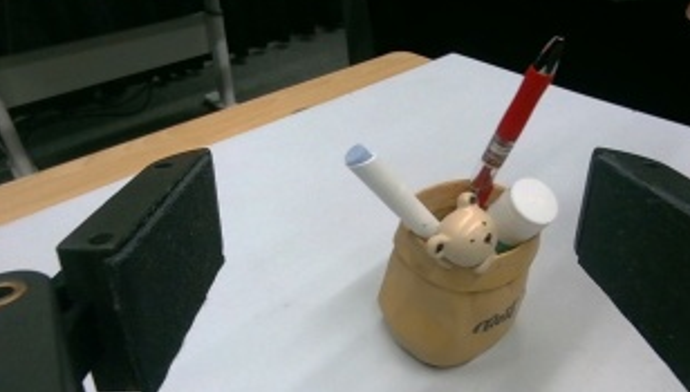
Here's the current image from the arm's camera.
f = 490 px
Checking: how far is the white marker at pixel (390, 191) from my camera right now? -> Approximately 219 millimeters.
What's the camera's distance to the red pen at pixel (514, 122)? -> Approximately 229 millimeters.
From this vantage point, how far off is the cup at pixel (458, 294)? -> Approximately 236 millimeters.
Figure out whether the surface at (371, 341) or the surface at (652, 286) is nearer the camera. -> The surface at (652, 286).
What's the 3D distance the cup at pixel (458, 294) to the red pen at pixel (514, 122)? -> Approximately 88 millimeters.
